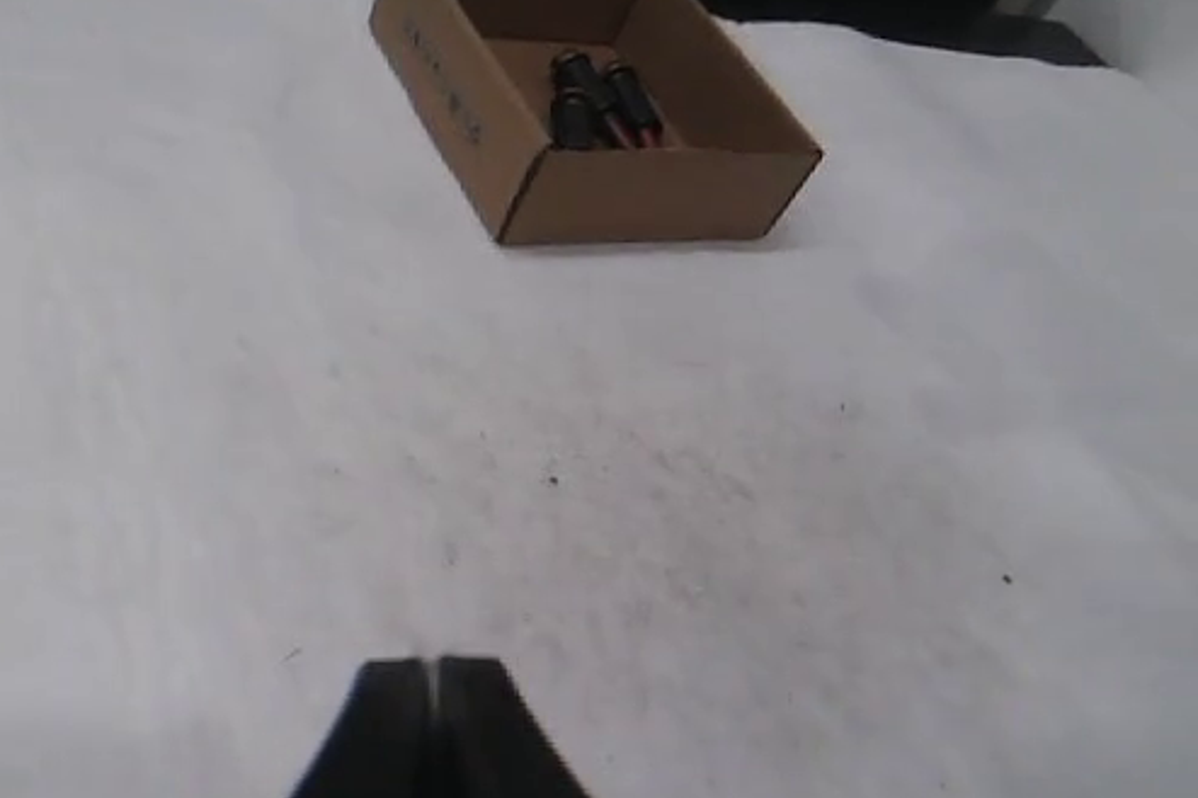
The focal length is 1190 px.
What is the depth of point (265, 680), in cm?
31.4
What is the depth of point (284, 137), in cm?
47.3
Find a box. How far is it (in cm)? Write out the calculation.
Position in the image: (653, 200)
Edge pixels: (395, 75), (810, 136)
Size in the image = sqrt((810 - 395)^2 + (136 - 75)^2) = 419 px
True size ≈ 18.2 cm
Distance = focal length * true size / size in the image = 1190 * 18.2 / 419 = 51.7 cm
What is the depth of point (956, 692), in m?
0.391
